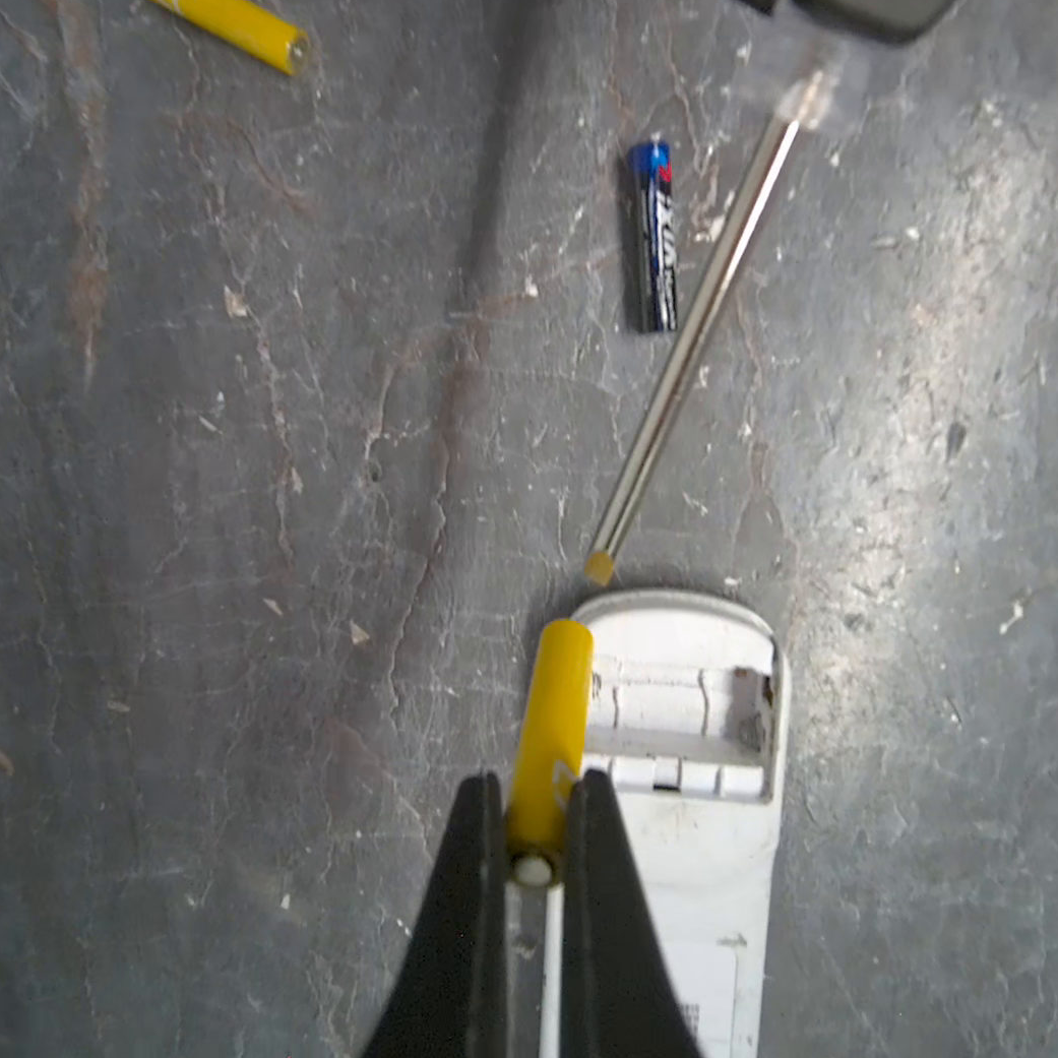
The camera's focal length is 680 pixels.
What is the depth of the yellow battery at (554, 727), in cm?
10.7
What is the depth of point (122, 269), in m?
0.182
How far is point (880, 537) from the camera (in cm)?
17.4
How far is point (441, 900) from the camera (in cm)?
7.1
